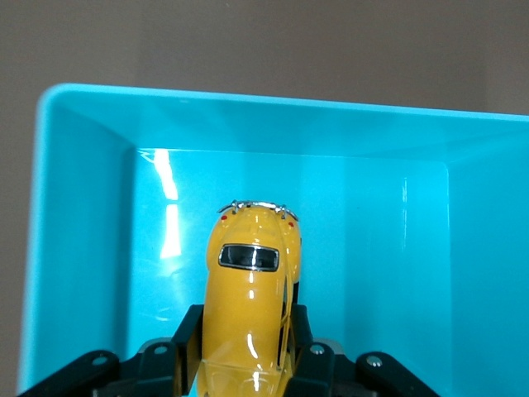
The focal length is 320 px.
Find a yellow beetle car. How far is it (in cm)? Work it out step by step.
Position in the image: (254, 248)
Edge pixels: (206, 297), (291, 303)
Span in pixels = √((291 − 206)² + (303 − 297)²) = 85 px
Real span ≈ 3.9 cm
Depth = focal length × real span / span in pixels = 320 × 3.9 / 85 = 14.7 cm
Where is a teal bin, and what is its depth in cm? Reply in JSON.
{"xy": [408, 198], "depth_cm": 29.6}
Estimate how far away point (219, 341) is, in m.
0.141
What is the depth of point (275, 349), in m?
0.141
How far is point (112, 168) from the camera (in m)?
0.239
